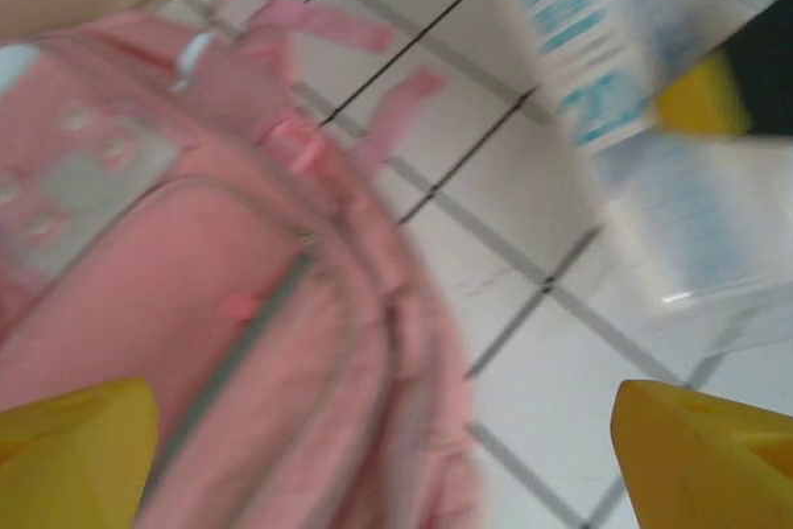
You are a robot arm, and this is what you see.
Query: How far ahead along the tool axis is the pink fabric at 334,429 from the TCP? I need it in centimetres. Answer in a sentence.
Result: The approach depth from the fingertips to the pink fabric at 334,429 is about 10.8 centimetres.
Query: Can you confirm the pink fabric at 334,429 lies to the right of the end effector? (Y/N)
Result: N
